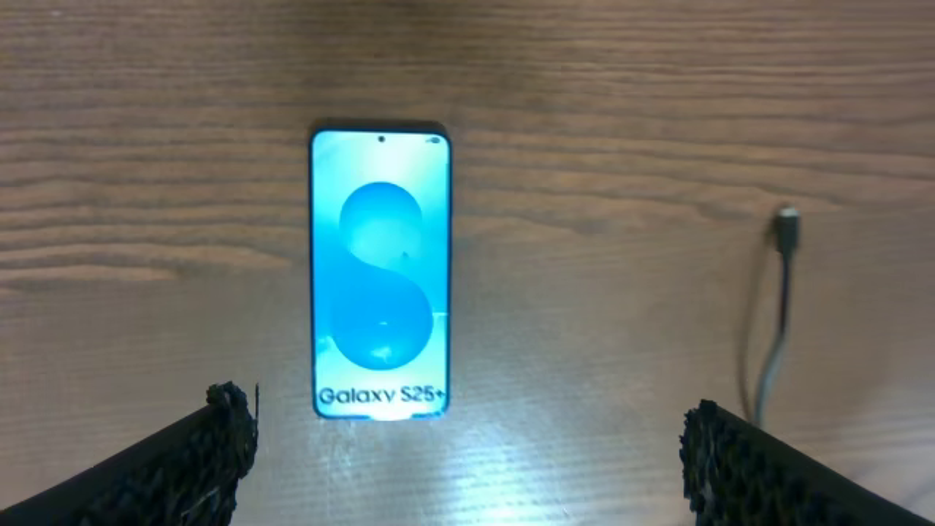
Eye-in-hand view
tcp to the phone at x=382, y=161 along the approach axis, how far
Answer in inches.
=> 7.0 in
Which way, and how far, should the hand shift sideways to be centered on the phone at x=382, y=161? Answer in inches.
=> left: 1.8 in
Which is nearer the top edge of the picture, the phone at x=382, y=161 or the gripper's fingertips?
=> the phone at x=382, y=161
